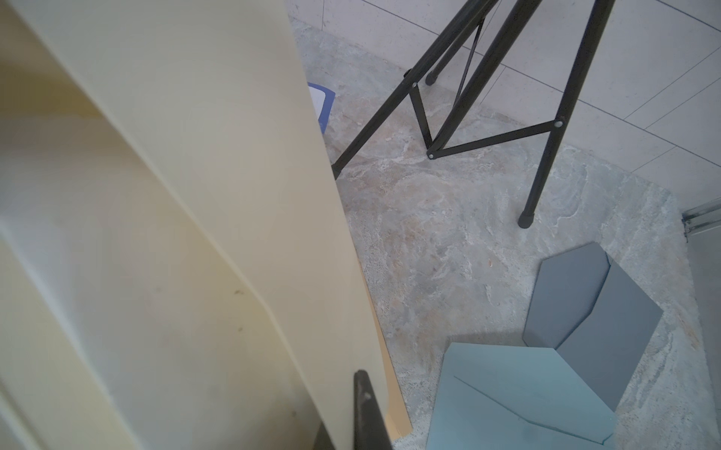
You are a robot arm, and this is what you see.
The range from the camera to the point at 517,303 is 35 cm.
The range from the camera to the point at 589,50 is 23 cm.
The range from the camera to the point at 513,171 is 44 cm.
